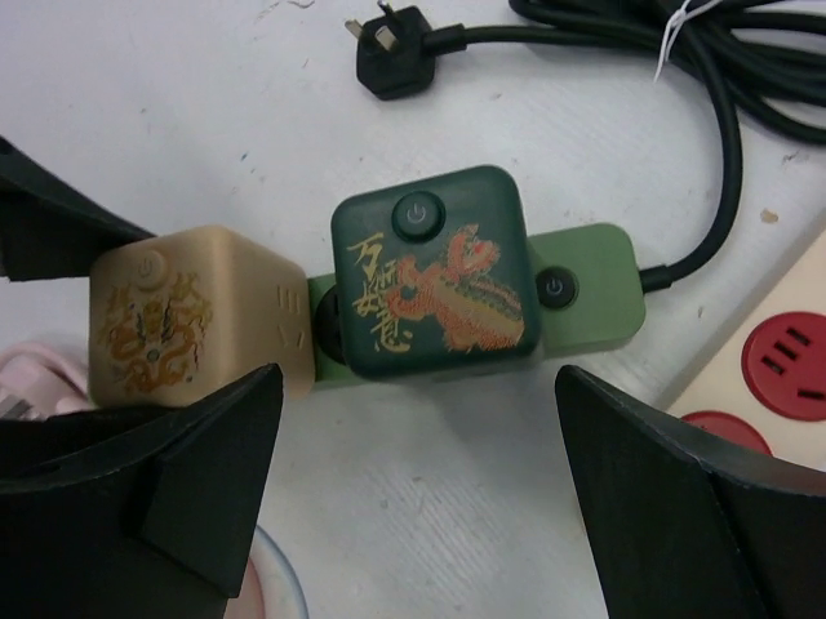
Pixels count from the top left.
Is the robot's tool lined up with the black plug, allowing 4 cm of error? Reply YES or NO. YES
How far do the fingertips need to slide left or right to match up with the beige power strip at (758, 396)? right by 11.4 cm
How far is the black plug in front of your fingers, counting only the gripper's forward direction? 15.9 cm
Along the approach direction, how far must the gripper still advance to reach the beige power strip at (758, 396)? 0.6 cm
